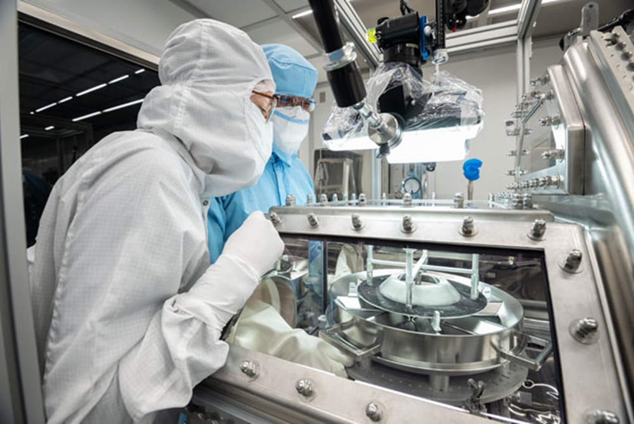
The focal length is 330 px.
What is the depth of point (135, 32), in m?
1.529
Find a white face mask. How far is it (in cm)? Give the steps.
Location: (290, 128)
Endpoints: (284, 152), (295, 106)
Size in the image = √((295 − 284)² + (152 − 106)²) = 47 px
Actual size ≈ 16.4 cm
Depth = focal length × actual size ÷ size in the image = 330 × 16.4 ÷ 47 = 115.1 cm
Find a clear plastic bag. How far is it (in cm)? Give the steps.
Location: (410, 106)
Endpoints: (326, 122), (481, 96)
Size in the image = √((481 − 326)² + (122 − 96)²) = 157 px
Actual size ≈ 36.9 cm
Depth = focal length × actual size ÷ size in the image = 330 × 36.9 ÷ 157 = 77.6 cm
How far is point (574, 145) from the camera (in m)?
0.531
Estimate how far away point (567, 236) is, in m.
0.493
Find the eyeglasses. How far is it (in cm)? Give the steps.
Location: (296, 102)
Endpoints: (278, 99), (316, 105)
Size in the image = √((316 − 278)² + (105 − 99)²) = 38 px
Actual size ≈ 13.0 cm
Depth = focal length × actual size ÷ size in the image = 330 × 13.0 ÷ 38 = 112.9 cm
